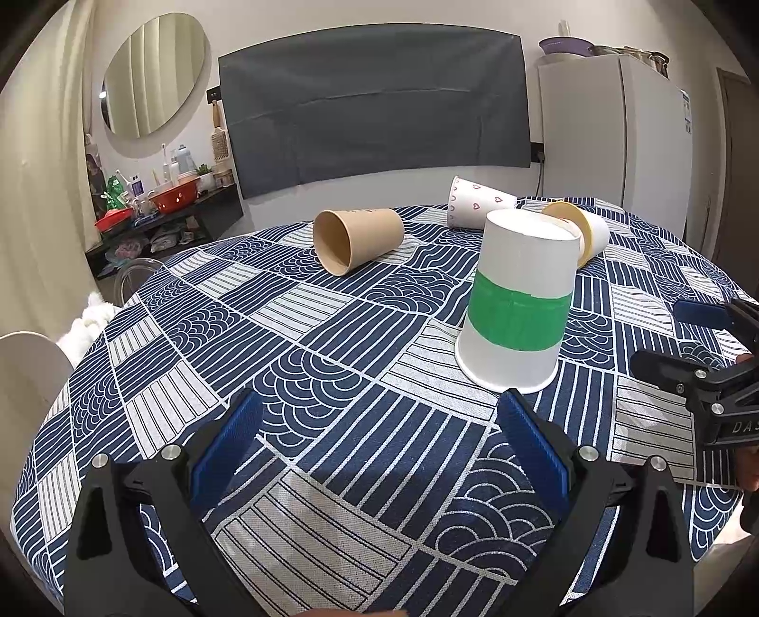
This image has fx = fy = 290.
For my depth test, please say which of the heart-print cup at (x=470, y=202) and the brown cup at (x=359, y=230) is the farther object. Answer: the heart-print cup
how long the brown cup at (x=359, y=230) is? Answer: It's 9.9 centimeters long.
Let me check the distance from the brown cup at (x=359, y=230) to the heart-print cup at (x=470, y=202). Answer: 16.7 centimeters or so.
